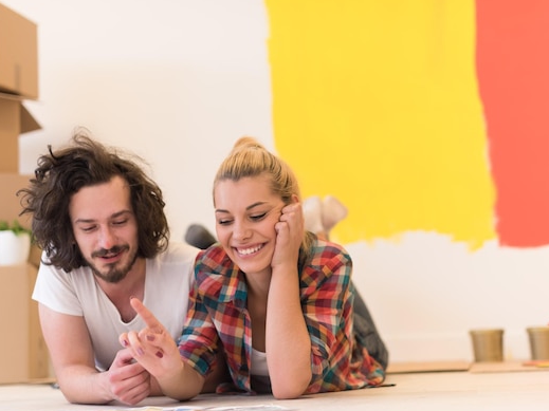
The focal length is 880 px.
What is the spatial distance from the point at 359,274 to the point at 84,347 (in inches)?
65.3

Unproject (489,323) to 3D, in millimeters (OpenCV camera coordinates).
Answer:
(785, 433, 3232)

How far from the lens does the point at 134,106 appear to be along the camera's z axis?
11.4ft

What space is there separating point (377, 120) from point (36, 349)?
148 centimetres

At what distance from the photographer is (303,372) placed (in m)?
1.69

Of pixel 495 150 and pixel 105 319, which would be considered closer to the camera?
pixel 105 319

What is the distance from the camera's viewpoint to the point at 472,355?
3.18m

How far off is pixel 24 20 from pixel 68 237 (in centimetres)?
153

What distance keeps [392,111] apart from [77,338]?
1.84 metres

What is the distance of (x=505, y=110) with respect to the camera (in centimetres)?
325

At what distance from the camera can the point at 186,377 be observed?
1.70 m

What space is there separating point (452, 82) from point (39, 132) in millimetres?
1625

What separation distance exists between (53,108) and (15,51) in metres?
0.54

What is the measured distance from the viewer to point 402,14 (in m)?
3.33

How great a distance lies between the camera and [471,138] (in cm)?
327

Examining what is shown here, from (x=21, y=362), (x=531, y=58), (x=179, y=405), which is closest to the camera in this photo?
(x=179, y=405)

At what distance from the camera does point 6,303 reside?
2767mm

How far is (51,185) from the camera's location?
1802 mm

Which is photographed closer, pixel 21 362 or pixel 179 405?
pixel 179 405

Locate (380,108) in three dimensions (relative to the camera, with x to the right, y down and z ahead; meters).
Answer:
(0.40, -0.37, 3.34)

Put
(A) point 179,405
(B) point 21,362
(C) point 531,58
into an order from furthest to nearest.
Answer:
1. (C) point 531,58
2. (B) point 21,362
3. (A) point 179,405

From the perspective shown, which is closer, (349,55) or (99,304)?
(99,304)

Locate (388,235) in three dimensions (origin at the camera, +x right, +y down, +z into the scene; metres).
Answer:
(0.43, 0.11, 3.31)
